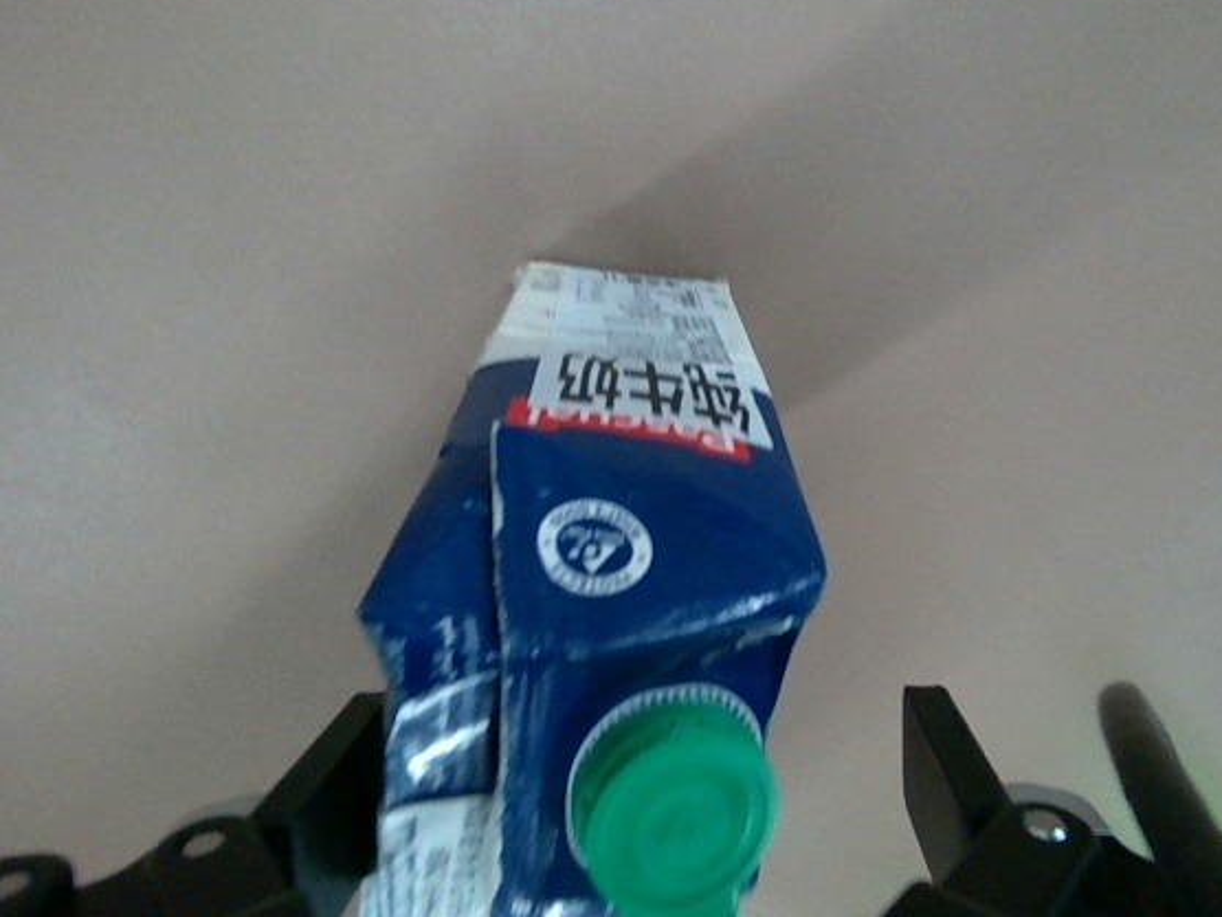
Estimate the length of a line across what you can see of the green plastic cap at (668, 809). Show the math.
Actual size ≈ 3.1 cm
Edge pixels: (570, 809), (776, 809)
Apparent size = 776 - 570 = 206 px
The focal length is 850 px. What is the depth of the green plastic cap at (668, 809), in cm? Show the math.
Depth = focal length · actual size / apparent size = 850 · 3.1 / 206 = 12.8 cm
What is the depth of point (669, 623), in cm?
12.7
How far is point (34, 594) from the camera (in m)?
0.321
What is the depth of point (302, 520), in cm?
32.1
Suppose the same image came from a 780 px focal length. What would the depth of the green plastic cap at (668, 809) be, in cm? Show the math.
Depth = focal length · actual size / apparent size = 780 · 3.1 / 206 = 11.7 cm
